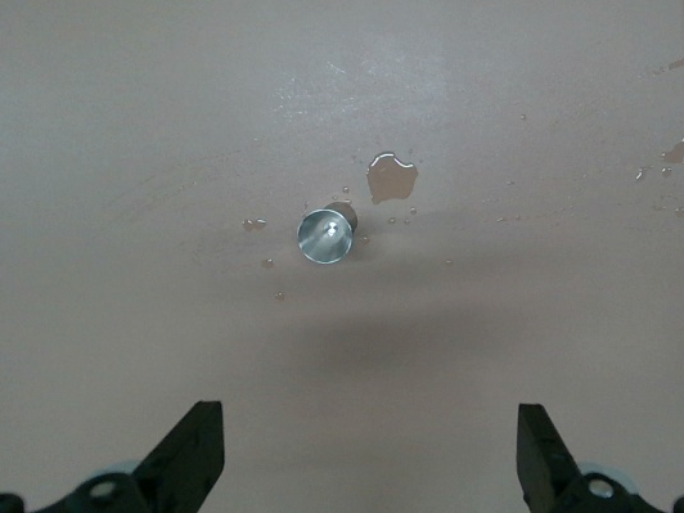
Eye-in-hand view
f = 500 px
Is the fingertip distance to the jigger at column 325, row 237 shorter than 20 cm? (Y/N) N
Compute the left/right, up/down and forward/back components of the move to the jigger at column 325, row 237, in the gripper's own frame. left 5.8 cm / up 2.6 cm / forward 27.3 cm
